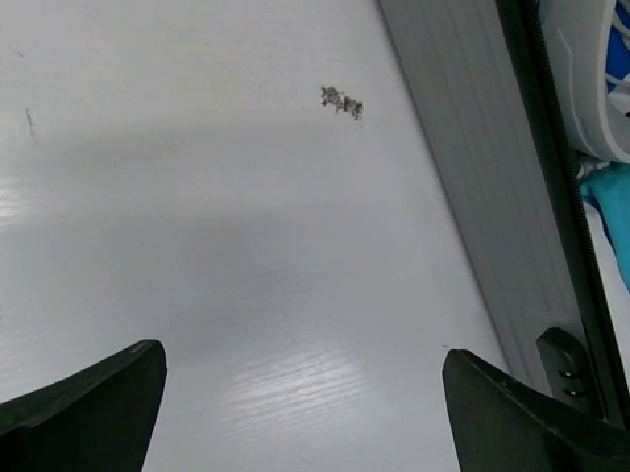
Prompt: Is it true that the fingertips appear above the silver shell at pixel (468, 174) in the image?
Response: No

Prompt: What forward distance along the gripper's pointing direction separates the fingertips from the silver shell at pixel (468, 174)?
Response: 0.189 meters

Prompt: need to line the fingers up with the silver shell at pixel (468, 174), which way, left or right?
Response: Right

